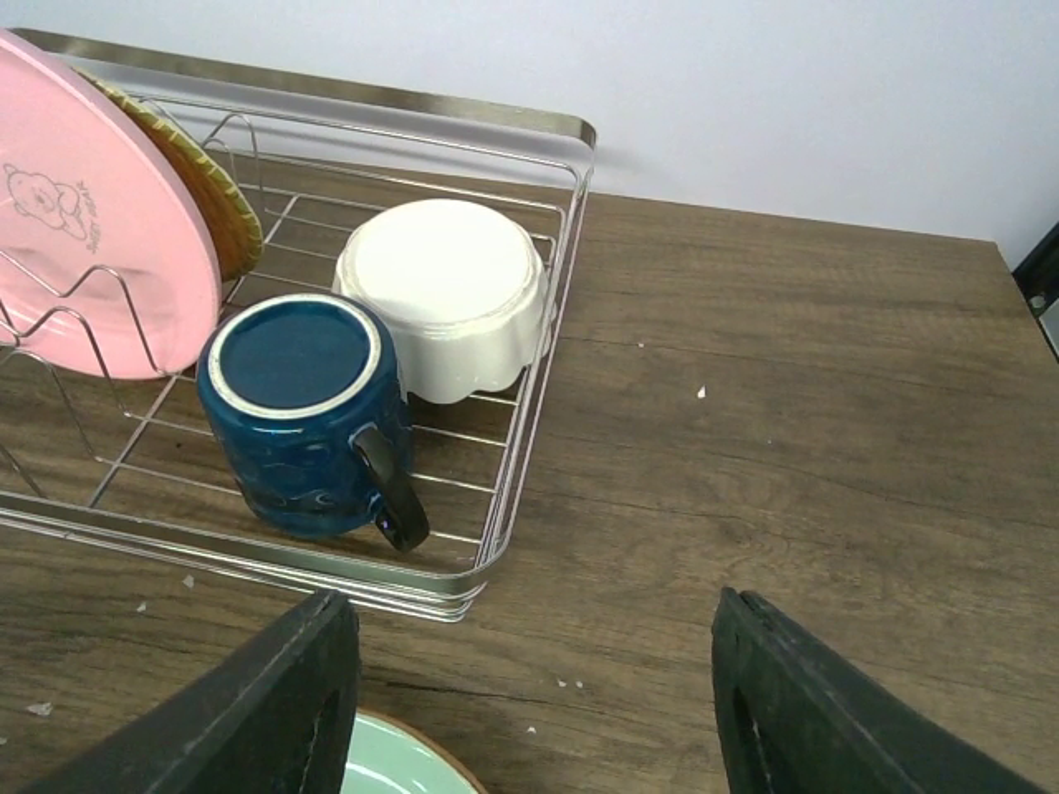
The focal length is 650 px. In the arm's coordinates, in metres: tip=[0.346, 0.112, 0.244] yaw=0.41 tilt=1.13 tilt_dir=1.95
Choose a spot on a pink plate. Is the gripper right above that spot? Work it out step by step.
Pink plate: pixel (93, 197)
Spot straight below the gripper: below the image
Offset right in the image ≈ -0.210 m
Offset up in the image ≈ 0.239 m
Image right, in the arm's axes = (cos(yaw), sin(yaw)) = (cos(0.41), sin(0.41)) = (0.917, 0.399)
Image up, in the arm's axes = (-sin(yaw), cos(yaw)) = (-0.399, 0.917)
Move = offset right * image right + offset up * image up = -0.210 * (0.917, 0.399) + 0.239 * (-0.399, 0.917) = (-0.288, 0.135) m
Target = tip + move = (0.346, 0.112) + (-0.288, 0.135) = (0.058, 0.247) m
Length of the move = sqrt((-0.288)^2 + 0.135^2) = 0.318 m
Lined up (within 0.02 m)? 0.318 >= 0.02, so no
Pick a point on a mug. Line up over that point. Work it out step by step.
Mug: pixel (303, 401)
Spot straight below the gripper: below the image
Offset right in the image ≈ -0.086 m
Offset up in the image ≈ 0.128 m
Image right, in the arm's axes = (cos(yaw), sin(yaw)) = (cos(0.41), sin(0.41)) = (0.917, 0.399)
Image up, in the arm's axes = (-sin(yaw), cos(yaw)) = (-0.399, 0.917)
Move = offset right * image right + offset up * image up = -0.086 * (0.917, 0.399) + 0.128 * (-0.399, 0.917) = (-0.130, 0.083) m
Target = tip + move = (0.346, 0.112) + (-0.130, 0.083) = (0.216, 0.195) m
Length of the move = sqrt((-0.130)^2 + 0.083^2) = 0.154 m
Already lined up (within 0.02 m)? 0.154 >= 0.02, so no
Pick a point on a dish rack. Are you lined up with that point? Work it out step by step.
Dish rack: pixel (116, 463)
Spot straight below the gripper: below the image
Offset right in the image ≈ -0.221 m
Offset up in the image ≈ 0.162 m
Image right, in the arm's axes = (cos(yaw), sin(yaw)) = (cos(0.41), sin(0.41)) = (0.917, 0.399)
Image up, in the arm's axes = (-sin(yaw), cos(yaw)) = (-0.399, 0.917)
Move = offset right * image right + offset up * image up = -0.221 * (0.917, 0.399) + 0.162 * (-0.399, 0.917) = (-0.267, 0.060) m
Target = tip + move = (0.346, 0.112) + (-0.267, 0.060) = (0.079, 0.172) m
Length of the move = sqrt((-0.267)^2 + 0.060^2) = 0.274 m
Lined up (within 0.02 m)? 0.274 >= 0.02, so no
